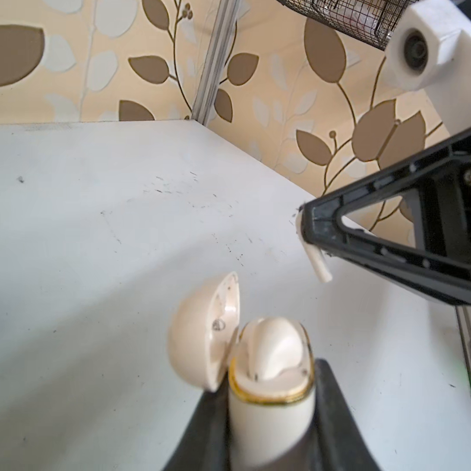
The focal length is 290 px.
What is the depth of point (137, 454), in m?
0.18
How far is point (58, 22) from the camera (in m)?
0.43
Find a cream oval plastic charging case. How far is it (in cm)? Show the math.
Pixel: (266, 358)
Edges: (181, 303), (301, 399)
Apparent size = sqrt((301 - 181)**2 + (399 - 303)**2) = 154 px
True size ~ 4.1 cm
Depth = focal length * true size / apparent size = 290 * 4.1 / 154 = 7.7 cm
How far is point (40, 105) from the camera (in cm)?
46.3
